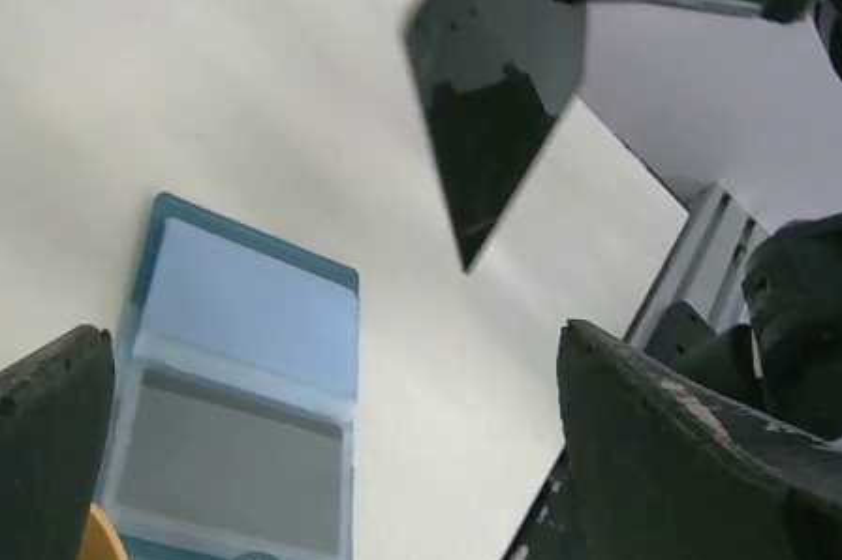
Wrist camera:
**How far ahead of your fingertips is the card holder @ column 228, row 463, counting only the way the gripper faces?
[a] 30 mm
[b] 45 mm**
b

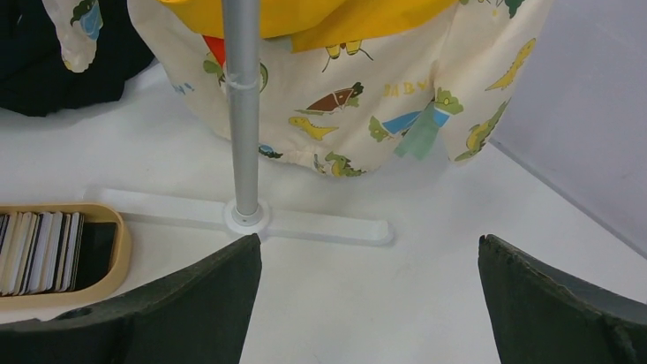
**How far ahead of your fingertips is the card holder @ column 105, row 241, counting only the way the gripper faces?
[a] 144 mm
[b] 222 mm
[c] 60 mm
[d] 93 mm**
a

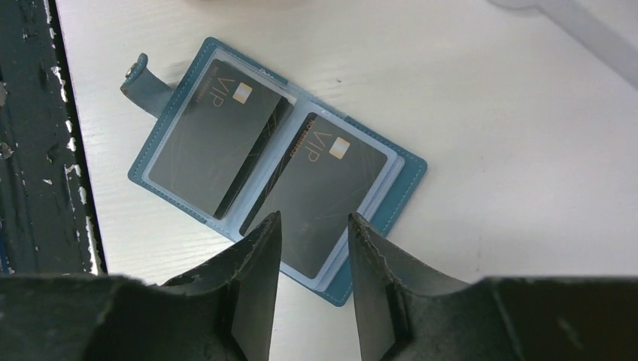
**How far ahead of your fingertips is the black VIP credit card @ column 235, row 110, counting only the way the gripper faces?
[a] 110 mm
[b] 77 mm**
b

